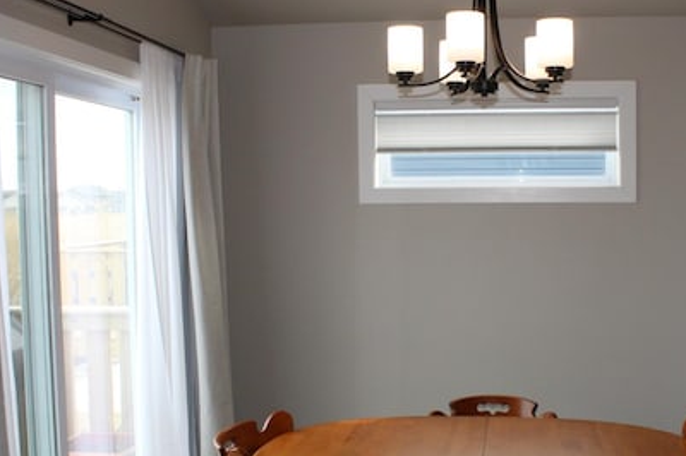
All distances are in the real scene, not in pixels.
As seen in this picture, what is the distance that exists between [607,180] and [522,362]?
3.32ft

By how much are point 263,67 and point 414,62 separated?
212 centimetres

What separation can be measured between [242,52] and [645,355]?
8.36ft

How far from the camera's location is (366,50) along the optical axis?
4.46 meters

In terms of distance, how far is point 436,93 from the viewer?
437 cm

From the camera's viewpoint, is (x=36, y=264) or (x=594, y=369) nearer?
(x=36, y=264)

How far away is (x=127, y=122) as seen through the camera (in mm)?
3877

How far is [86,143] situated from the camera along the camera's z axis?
11.6ft

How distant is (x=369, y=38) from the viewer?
4455mm

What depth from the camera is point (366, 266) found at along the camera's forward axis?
14.6 ft

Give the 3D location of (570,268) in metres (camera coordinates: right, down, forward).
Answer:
(1.13, 0.20, 4.29)

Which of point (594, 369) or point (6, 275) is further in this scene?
point (594, 369)

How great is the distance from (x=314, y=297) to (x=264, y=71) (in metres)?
1.18

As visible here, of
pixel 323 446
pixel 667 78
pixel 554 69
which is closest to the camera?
pixel 554 69

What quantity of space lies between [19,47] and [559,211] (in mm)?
2561

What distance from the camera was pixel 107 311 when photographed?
12.1 feet

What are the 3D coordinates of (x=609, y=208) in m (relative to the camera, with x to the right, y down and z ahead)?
(1.32, -0.10, 4.26)

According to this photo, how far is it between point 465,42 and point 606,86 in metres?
2.15

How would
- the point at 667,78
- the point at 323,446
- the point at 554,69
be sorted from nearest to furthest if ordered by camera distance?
1. the point at 554,69
2. the point at 323,446
3. the point at 667,78

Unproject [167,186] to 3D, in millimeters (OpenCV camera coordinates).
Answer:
(-744, -177, 3842)

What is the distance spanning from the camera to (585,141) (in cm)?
434

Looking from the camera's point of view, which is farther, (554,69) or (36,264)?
(36,264)

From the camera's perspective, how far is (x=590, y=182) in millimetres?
4337
